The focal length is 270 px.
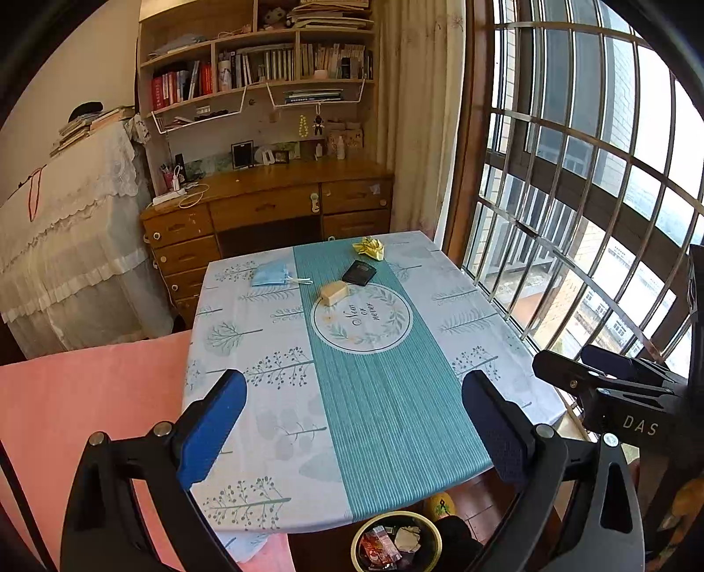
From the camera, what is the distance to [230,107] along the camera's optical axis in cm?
104.1

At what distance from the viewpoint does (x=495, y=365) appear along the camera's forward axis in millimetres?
447

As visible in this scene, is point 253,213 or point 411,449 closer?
point 411,449

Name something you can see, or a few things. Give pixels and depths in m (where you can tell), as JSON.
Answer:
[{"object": "barred window", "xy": [573, 177]}, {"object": "blue mask", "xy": [269, 275], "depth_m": 0.625}, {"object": "black wallet", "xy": [359, 273], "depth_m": 0.636}, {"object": "tan block", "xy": [334, 292], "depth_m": 0.568}, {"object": "table", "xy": [506, 353], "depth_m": 0.468}, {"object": "yellow wrapper", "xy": [369, 248], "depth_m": 0.684}]

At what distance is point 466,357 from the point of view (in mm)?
464

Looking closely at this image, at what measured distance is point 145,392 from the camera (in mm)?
506

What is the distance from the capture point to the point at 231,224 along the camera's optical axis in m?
1.082

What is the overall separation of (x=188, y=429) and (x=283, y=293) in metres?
0.543

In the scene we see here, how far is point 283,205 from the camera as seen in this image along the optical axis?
110.5 cm

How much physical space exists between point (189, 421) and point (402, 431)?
356 millimetres

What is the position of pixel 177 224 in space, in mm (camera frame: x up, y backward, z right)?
(321, -981, -763)

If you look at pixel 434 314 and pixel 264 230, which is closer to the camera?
pixel 434 314

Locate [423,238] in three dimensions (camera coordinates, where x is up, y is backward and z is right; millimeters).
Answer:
(181, -799, 221)

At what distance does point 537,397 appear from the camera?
0.385 m

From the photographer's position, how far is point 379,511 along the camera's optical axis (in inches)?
10.97

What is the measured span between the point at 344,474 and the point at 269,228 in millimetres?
1069

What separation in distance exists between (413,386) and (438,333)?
135 mm

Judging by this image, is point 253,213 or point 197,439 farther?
point 253,213
